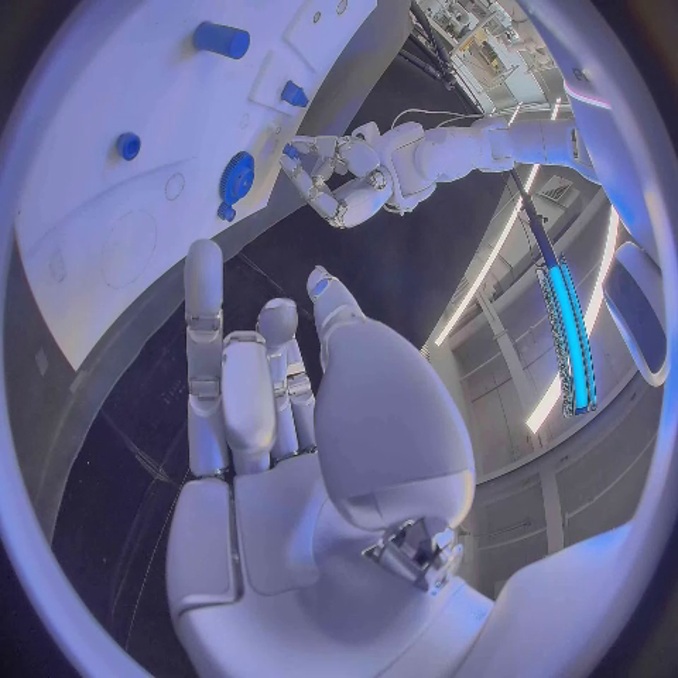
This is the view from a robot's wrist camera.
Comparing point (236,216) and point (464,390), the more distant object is point (464,390).
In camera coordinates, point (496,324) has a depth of one hundred eighty-six centimetres.
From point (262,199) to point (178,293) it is twenty-three centimetres.
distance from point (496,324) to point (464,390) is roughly eighty-eight centimetres
